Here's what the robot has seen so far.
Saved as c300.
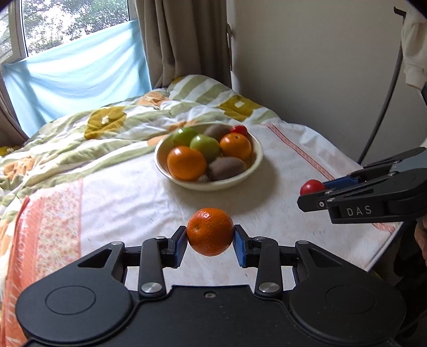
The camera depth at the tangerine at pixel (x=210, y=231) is 5.1 in.
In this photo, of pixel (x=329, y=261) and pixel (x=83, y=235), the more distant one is pixel (x=83, y=235).
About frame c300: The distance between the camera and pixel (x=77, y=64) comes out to 39.9 in.
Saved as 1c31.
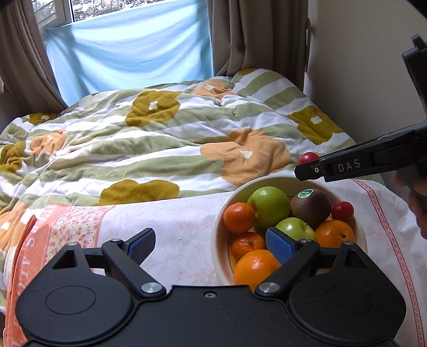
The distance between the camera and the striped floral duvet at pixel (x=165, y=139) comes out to 27.1 in.
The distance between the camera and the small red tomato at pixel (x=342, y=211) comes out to 8.2 in.
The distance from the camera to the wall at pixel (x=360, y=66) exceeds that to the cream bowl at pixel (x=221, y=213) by 14.7 in.
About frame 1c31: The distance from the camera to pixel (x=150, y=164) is 23.8 in.
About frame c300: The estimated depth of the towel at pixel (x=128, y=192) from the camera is 13.3 in.
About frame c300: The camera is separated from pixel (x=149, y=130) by 32.4 in.
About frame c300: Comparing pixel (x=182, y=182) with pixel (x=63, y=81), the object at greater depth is pixel (x=63, y=81).
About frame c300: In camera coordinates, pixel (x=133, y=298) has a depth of 2.2 in.
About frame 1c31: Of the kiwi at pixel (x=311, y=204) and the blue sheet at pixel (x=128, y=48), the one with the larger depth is the blue sheet.
